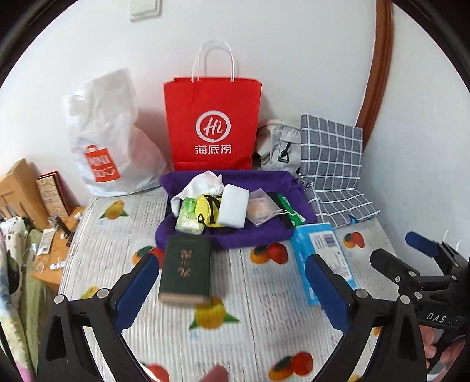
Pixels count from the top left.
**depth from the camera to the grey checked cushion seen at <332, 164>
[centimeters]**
46.5 cm

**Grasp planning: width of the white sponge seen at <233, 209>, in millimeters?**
54 mm

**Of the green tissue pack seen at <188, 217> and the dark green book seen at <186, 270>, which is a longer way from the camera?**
the green tissue pack

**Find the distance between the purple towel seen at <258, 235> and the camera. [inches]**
13.9 in

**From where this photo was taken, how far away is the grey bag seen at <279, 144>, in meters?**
0.495 m

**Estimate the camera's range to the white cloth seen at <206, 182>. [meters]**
0.430 m

